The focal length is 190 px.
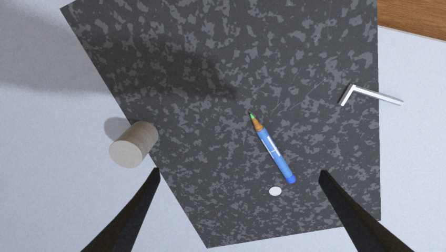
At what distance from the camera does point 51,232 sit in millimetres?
389

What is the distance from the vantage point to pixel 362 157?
0.878 feet

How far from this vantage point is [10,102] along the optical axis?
0.867 ft

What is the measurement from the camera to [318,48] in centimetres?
21.1

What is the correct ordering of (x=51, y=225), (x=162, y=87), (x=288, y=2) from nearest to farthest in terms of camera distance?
(x=288, y=2) → (x=162, y=87) → (x=51, y=225)

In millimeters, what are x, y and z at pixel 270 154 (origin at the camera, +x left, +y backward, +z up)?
(-65, -262, -38)

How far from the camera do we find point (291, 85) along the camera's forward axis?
0.230 metres

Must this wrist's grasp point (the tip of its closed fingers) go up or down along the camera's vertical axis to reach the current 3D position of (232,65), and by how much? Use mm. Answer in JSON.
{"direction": "up", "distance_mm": 102}

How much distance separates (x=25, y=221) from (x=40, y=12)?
1.311 feet

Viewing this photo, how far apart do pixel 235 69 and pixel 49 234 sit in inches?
19.52

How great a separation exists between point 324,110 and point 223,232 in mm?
272

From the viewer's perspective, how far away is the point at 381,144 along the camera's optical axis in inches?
10.14

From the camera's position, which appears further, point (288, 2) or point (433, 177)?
point (433, 177)

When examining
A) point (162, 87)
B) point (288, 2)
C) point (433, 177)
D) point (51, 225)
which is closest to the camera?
point (288, 2)

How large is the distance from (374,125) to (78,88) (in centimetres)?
38.0

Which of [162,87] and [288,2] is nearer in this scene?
[288,2]

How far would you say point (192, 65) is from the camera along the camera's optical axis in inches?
8.93

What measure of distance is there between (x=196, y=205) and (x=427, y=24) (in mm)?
1161

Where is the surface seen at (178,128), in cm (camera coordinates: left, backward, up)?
(6.1, -26.6, -0.4)

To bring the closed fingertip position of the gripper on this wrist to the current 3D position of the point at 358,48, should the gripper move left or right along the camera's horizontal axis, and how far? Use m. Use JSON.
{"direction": "right", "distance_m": 0.134}

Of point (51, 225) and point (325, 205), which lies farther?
point (51, 225)

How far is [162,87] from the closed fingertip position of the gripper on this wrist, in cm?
16.1

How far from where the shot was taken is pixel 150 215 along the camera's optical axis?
34.8cm

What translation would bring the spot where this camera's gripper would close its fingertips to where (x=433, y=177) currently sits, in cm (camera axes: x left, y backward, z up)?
(-28.8, -14.4, -4.0)

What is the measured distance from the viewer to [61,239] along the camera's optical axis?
1.309 ft

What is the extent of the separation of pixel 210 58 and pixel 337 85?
15.1 cm

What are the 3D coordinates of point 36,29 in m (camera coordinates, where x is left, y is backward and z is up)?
(0.212, -0.221, 0.110)
